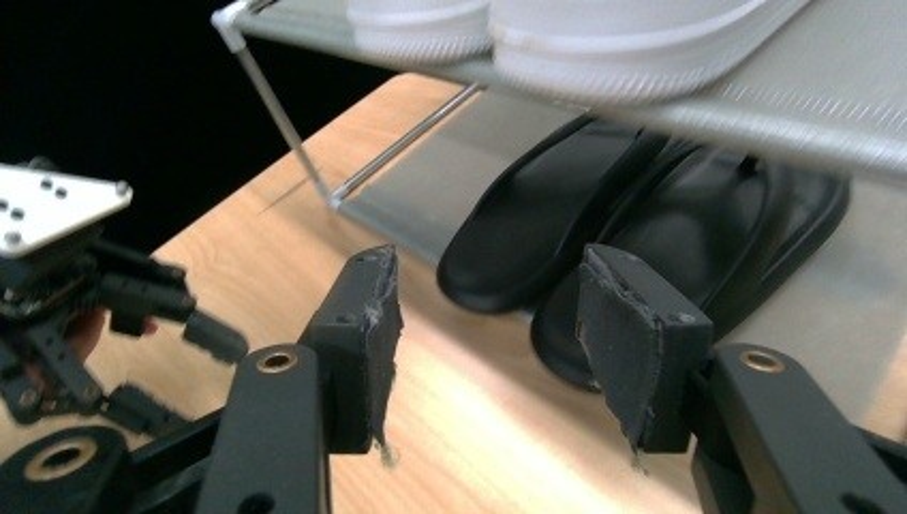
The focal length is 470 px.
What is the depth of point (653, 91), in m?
0.144
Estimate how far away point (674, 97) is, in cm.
14.5
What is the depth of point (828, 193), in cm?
31.2
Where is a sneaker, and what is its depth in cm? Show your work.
Location: (591, 52)
Endpoints: (495, 52), (751, 52)
Apparent size = 751 - 495 = 256 px
True size ≈ 8.7 cm
Distance = focal length × true size / apparent size = 470 × 8.7 / 256 = 16.0 cm
